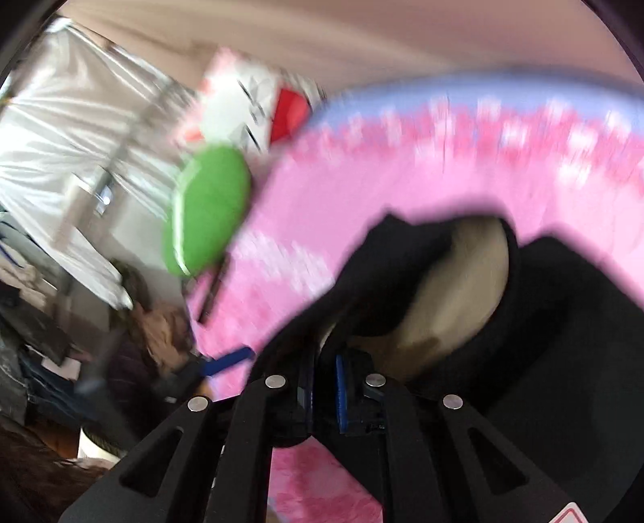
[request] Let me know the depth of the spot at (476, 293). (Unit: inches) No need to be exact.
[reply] 5 in
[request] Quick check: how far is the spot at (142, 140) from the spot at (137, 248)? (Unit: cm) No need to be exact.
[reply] 35 cm
